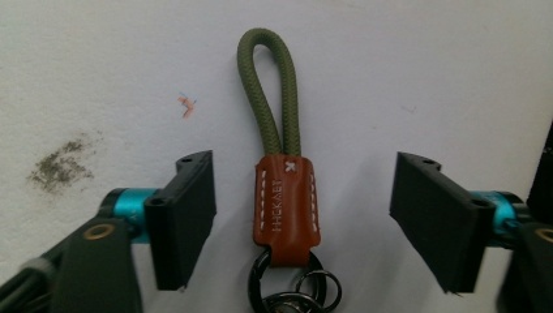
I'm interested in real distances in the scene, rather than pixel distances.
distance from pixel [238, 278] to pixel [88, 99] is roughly ten centimetres
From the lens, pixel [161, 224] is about seven centimetres away.
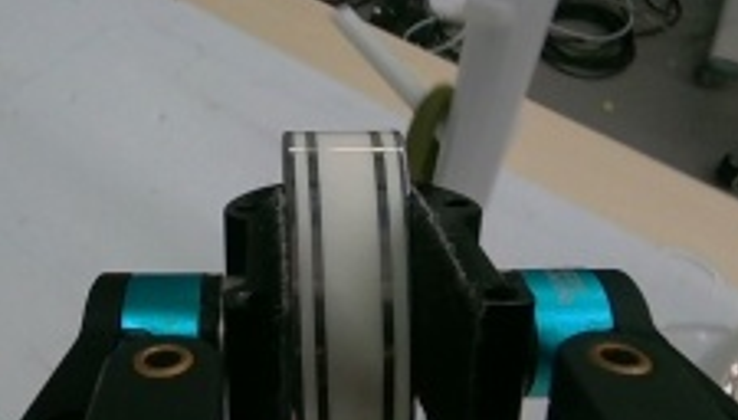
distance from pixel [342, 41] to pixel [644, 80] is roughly one hundred fifteen centimetres
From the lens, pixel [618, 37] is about one hundred fifty-three centimetres away.
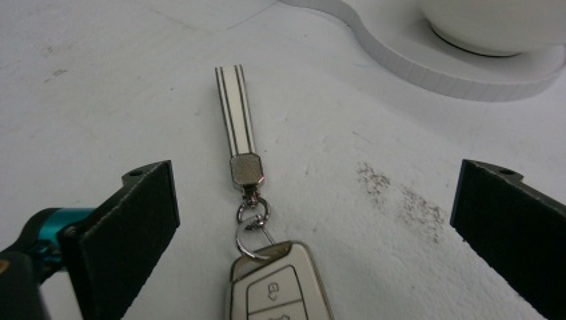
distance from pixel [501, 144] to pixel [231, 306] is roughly eighteen centimetres
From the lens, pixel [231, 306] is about eleven centimetres away.
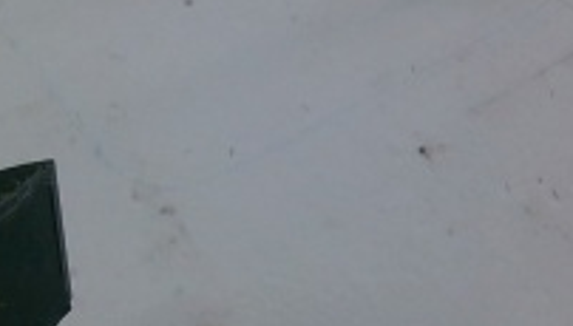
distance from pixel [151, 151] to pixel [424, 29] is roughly seventeen centimetres
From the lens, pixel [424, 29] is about thirty-four centimetres away.
